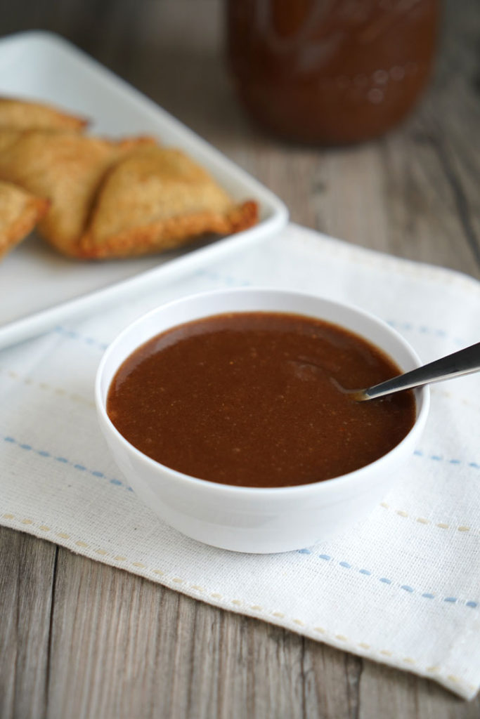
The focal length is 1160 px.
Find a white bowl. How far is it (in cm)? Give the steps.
Pixel: (253, 503)
Opposite edges: (95, 388), (391, 483)
Size in pixels = √((391 − 95)² + (483 − 388)²) = 311 px
Physical size ≈ 10.6 cm
Distance from the camera = focal length × physical size / size in pixels = 1160 × 10.6 / 311 = 39.5 cm
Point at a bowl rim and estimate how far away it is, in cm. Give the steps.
Pixel: (262, 489)
Opposite edges: (95, 380), (426, 415)
Size in pixels = √((426 − 95)² + (415 − 380)²) = 333 px
Physical size ≈ 11.3 cm
Distance from the camera = focal length × physical size / size in pixels = 1160 × 11.3 / 333 = 39.4 cm
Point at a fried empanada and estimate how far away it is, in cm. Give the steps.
Pixel: (159, 206)
Opposite edges: (91, 215), (256, 203)
Size in pixels = √((256 − 91)² + (215 − 203)²) = 165 px
Physical size ≈ 8.0 cm
Distance from the camera = focal length × physical size / size in pixels = 1160 × 8.0 / 165 = 56.2 cm
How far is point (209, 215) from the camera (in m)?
0.562
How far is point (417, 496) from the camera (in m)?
0.442
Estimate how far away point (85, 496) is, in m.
0.440
